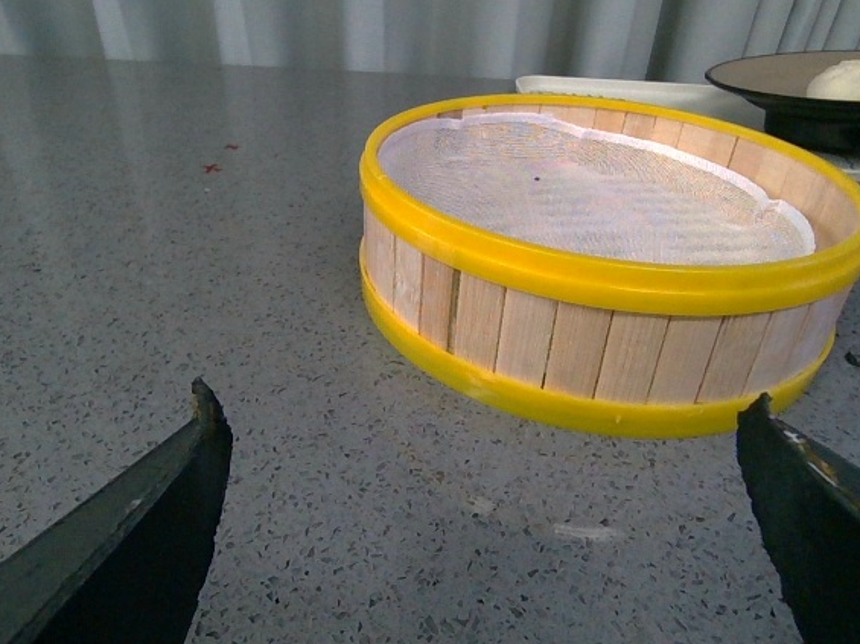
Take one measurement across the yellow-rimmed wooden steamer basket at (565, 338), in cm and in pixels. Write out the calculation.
Physical size ≈ 17.5 cm
Edges: (365, 226), (843, 305)
Size in pixels = √((843 − 365)² + (305 − 226)²) = 484 px
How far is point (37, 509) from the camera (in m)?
0.17
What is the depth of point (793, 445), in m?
0.09
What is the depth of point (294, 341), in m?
0.25
